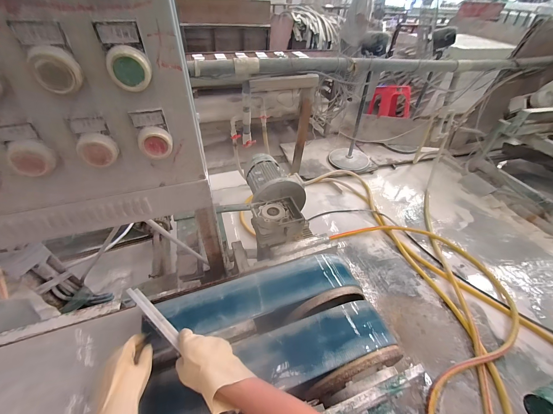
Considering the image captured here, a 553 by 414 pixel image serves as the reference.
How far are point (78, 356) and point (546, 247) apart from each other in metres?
2.791

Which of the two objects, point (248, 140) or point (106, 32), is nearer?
point (106, 32)

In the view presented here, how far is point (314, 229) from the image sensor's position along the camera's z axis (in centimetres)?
212.7

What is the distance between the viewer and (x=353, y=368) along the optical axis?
20.43 inches

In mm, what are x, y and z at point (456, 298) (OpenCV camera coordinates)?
(1105, 563, 1459)

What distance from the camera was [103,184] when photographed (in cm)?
25.8

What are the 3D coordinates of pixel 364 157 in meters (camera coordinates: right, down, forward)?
(0.924, -0.517, 2.499)

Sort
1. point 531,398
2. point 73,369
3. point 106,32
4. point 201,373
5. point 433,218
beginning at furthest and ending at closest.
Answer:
point 433,218 > point 531,398 > point 73,369 > point 201,373 > point 106,32

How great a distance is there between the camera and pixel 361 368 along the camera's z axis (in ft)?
1.686

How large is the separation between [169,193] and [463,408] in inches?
61.23

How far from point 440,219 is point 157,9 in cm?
237.0

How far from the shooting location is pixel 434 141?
2297mm

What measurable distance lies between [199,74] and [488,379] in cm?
221.1

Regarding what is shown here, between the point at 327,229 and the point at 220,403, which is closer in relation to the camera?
the point at 220,403

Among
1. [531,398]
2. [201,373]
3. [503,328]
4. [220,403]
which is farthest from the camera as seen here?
[503,328]

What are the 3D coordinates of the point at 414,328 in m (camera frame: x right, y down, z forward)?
(0.783, 0.690, 1.357)

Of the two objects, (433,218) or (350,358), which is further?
(433,218)

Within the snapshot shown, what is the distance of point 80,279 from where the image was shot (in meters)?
0.610

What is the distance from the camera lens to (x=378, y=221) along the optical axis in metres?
1.907

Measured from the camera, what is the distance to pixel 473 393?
1.113 m

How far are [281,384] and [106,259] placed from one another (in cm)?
149.3

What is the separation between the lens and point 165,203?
0.976 feet

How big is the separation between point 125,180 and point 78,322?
0.527m
